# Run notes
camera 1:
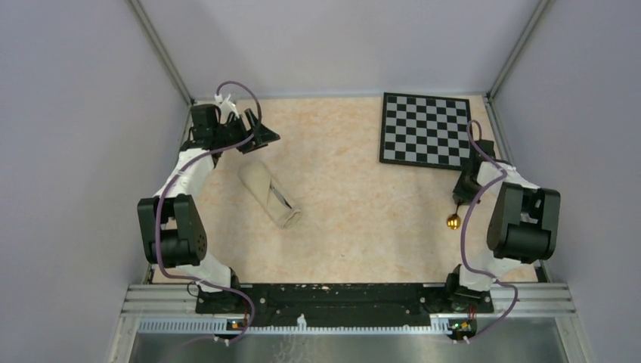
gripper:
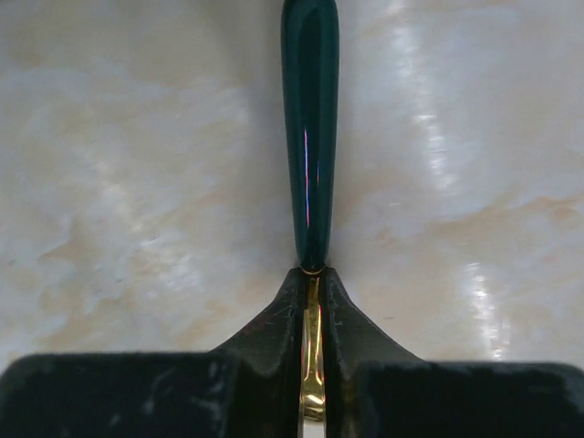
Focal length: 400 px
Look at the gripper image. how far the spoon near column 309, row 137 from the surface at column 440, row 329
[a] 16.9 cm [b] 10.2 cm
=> [b] 10.2 cm
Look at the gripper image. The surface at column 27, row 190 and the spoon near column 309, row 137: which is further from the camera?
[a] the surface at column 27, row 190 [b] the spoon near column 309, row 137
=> [a] the surface at column 27, row 190
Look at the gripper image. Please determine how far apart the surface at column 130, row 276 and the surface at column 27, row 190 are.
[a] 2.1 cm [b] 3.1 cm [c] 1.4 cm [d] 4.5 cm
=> [d] 4.5 cm
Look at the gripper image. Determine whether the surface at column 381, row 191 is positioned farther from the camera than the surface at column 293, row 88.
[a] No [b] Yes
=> [b] Yes
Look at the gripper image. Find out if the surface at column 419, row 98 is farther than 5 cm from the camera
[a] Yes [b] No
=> [a] Yes
